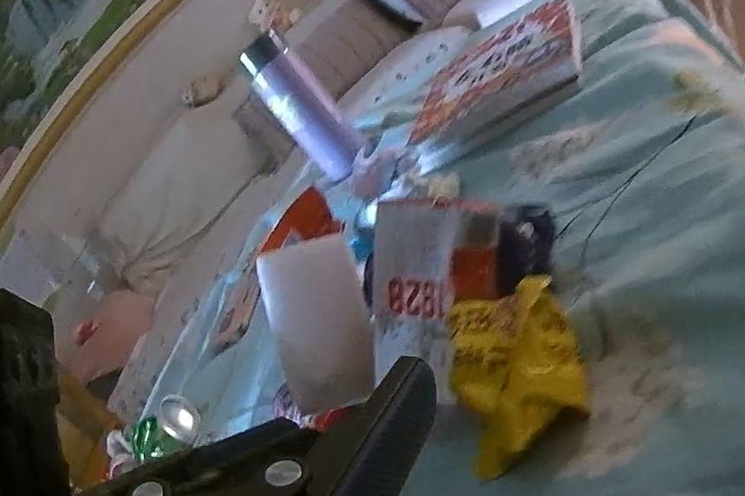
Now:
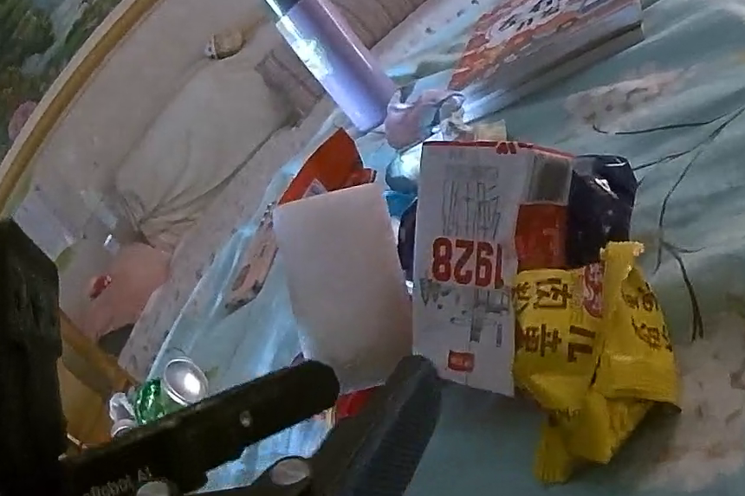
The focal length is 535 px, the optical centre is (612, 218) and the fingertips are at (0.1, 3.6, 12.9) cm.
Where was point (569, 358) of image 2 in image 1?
[489, 371]
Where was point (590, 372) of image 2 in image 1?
[502, 381]
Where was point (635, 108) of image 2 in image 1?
[568, 158]
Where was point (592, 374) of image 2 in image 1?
[504, 382]
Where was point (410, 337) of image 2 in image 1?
[372, 362]
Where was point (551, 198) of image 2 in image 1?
[482, 244]
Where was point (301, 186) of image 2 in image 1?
[279, 236]
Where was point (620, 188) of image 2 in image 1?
[540, 232]
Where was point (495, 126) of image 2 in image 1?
[448, 178]
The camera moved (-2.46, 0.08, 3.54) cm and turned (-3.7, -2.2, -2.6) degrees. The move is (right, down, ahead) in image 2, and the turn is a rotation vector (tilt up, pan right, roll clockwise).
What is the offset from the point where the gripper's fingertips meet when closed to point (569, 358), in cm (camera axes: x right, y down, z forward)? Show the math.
Same point in image 1: (489, 371)
Lens distortion: too large to triangulate
Estimated depth ≈ 13.8 cm
Right of the camera = (x − centre x) × depth / focal length = (569 − 612) × 13.8 / 535 = -1.1 cm
Down from the camera = (y − centre y) × depth / focal length = (358 − 218) × 13.8 / 535 = 3.6 cm
Offset = (right, down, depth) − fingertips = (-1.1, 3.6, 13.8) − (0.1, 3.6, 12.9) = (-1.2, 0.0, 0.9) cm
Between the fingers? maybe
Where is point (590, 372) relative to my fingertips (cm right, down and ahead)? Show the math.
Same point in image 1: (502, 381)
Lens distortion: small
With the camera's turn undone = (502, 381) rotated by (3.7, 2.2, 2.6) degrees = (519, 338)
Shift in x = 519 − 590 = -71 px
Pixels from centre = 519 − 612 = -93 px
Depth = (focal length × move right − pixels from centre × move ahead) / shift = (535 × (-2.46) − (-93) × 3.54) / (-71) = (-1316.1 − (-329.22)) / (-71) = -986.88 / (-71) = 13.9 cm
Right of the camera ≈ -0.6 cm
Down from the camera ≈ 4.2 cm
Offset = (right, down, depth) − fingertips = (-0.6, 4.2, 13.9) − (0.1, 3.6, 12.9) = (-0.7, 0.6, 1.0) cm
Between the fingers? maybe
